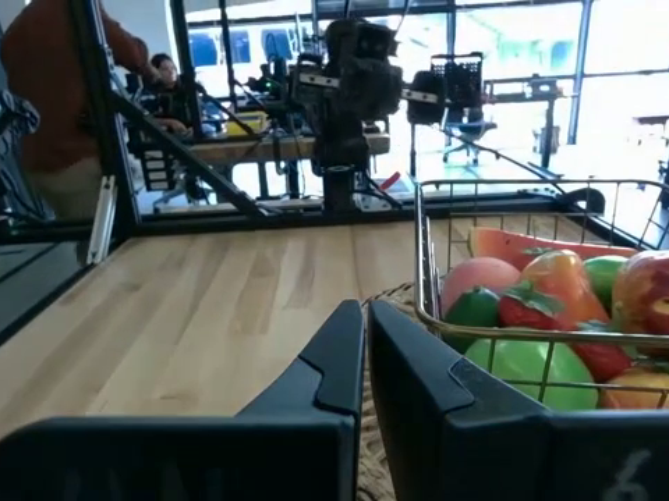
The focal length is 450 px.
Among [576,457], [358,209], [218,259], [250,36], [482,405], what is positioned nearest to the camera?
[576,457]

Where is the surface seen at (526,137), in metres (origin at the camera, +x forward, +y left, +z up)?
(3.788, -1.609, 0.953)

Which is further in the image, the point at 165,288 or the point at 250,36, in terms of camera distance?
the point at 250,36

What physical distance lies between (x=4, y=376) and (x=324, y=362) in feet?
1.411

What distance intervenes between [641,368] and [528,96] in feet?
13.185

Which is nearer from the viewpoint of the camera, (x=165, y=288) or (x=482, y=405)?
(x=482, y=405)

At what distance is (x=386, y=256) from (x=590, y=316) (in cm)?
30.8

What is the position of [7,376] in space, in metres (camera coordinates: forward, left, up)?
(0.384, 0.281, -0.109)

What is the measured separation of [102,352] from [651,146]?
4.485 meters

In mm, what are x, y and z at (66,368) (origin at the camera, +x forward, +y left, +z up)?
(392, 235, -103)

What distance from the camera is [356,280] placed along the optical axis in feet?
1.706

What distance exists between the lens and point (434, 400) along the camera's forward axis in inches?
2.40

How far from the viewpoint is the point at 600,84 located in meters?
3.758

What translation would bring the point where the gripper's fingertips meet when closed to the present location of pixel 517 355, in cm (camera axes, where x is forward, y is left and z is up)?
(13.6, -9.0, -3.8)

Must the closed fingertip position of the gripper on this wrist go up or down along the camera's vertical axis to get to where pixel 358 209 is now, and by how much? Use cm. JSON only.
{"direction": "up", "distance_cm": 8.4}

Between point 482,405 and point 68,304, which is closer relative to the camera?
point 482,405

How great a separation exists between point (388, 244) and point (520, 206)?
263 mm

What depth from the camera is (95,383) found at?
0.370 meters

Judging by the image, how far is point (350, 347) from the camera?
0.257 ft

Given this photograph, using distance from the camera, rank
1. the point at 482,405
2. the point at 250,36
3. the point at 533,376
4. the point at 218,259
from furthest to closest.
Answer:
the point at 250,36 → the point at 218,259 → the point at 533,376 → the point at 482,405

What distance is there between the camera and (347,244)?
62.6cm

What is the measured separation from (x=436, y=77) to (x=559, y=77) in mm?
3892

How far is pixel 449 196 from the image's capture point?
749 millimetres

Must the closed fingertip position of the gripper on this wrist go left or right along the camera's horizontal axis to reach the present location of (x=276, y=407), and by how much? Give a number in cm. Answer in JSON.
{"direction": "left", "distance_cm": 1.8}

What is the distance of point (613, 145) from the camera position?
3856 mm

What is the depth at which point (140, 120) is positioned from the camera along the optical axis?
720 millimetres

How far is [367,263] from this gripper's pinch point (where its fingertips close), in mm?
453
